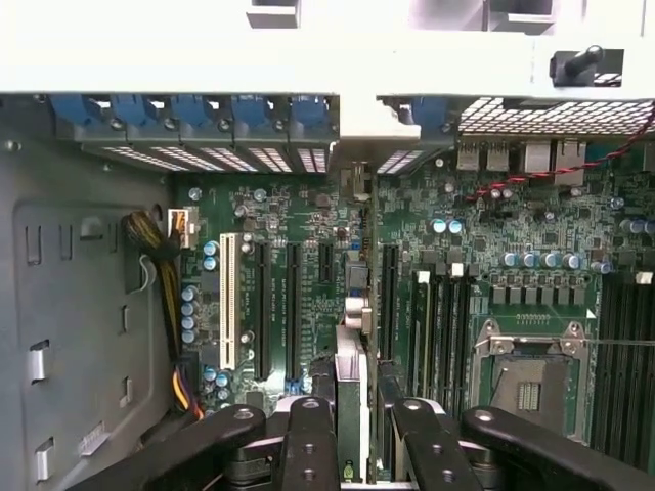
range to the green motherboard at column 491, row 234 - 10 in.
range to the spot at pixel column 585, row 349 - 10 in.
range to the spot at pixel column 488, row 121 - 8 in.
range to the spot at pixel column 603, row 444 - 10 in.
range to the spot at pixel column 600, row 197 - 10 in.
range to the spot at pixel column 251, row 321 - 10 in.
